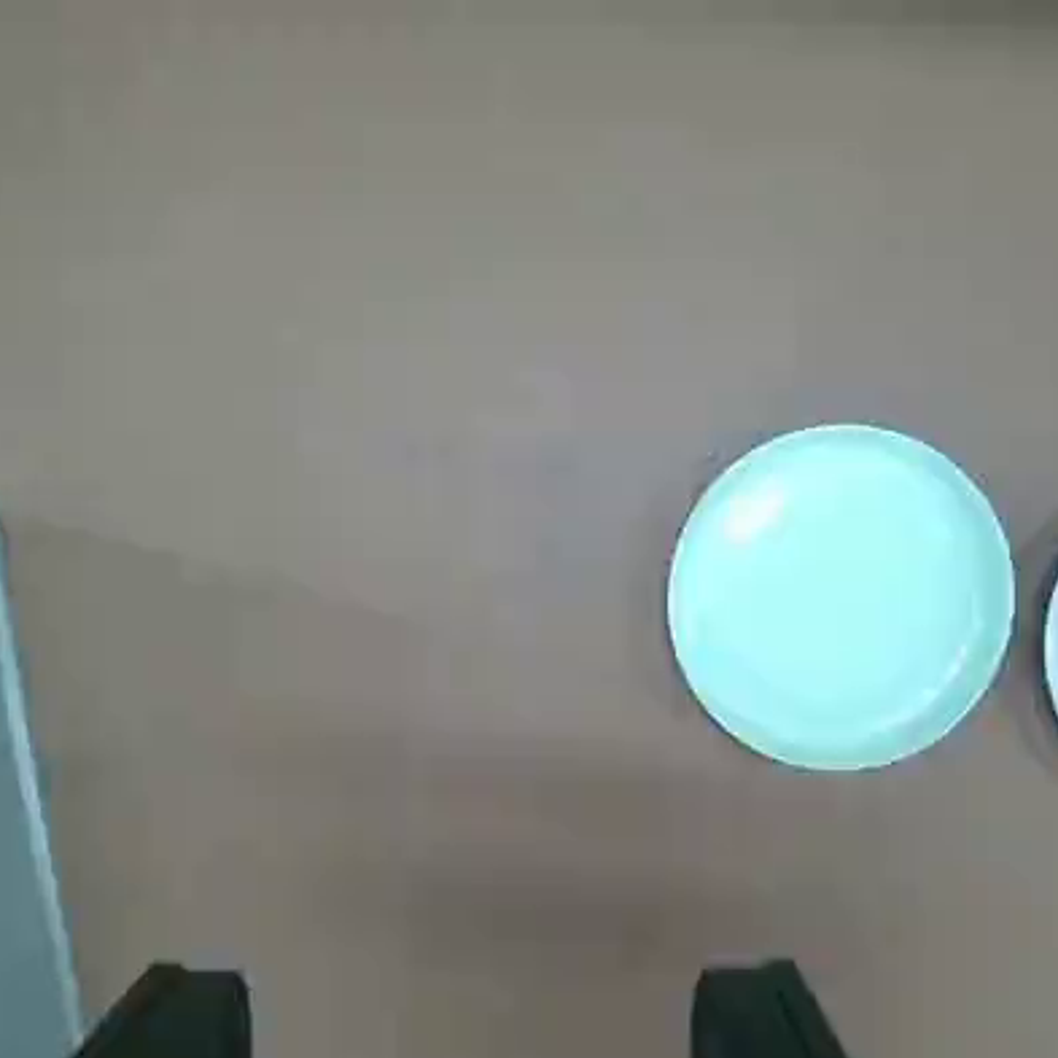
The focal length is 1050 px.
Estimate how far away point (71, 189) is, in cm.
56.3
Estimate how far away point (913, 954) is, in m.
0.587
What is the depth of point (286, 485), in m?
0.573
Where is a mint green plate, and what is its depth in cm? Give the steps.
Pixel: (843, 572)
Edge pixels: (668, 597), (1013, 597)
Size in pixels = 1013 - 668 = 345 px
True size ~ 18.5 cm
Distance = focal length * true size / size in pixels = 1050 * 18.5 / 345 = 56.3 cm
